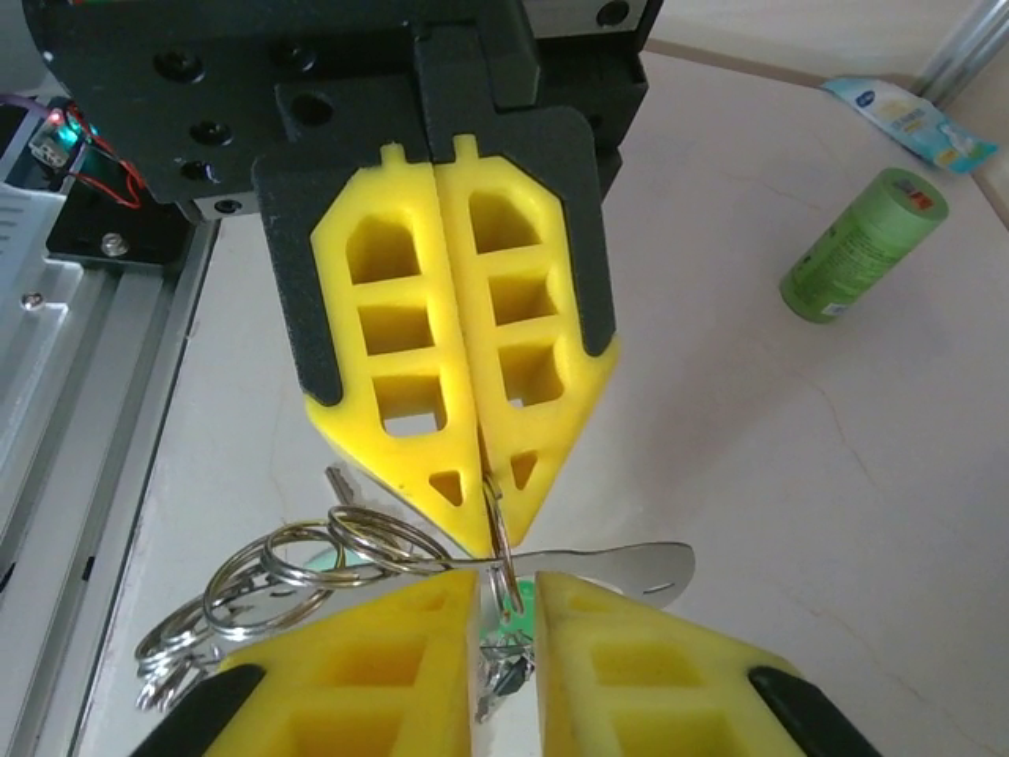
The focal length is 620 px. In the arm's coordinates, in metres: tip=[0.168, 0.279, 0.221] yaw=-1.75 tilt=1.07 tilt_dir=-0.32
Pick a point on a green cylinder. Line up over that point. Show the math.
Green cylinder: at (899, 208)
Where the gripper would land: (384, 718)
Offset right in the image ≈ 0.272 m
Offset up in the image ≈ 0.276 m
Image right, in the arm's axes = (cos(yaw), sin(yaw)) = (cos(-1.75), sin(-1.75)) = (-0.178, -0.984)
Image up, in the arm's axes = (-sin(yaw), cos(yaw)) = (0.984, -0.178)
Move = offset right × image right + offset up × image up = 0.272 × (-0.178, -0.984) + 0.276 × (0.984, -0.178) = (0.223, -0.317) m
Target = tip + move = (0.168, 0.279) + (0.223, -0.317) = (0.391, -0.038) m
Distance to move = √(0.223² + (-0.317)²) = 0.388 m
Lined up already (within 0.02 m)? 0.388 ≥ 0.02, so no
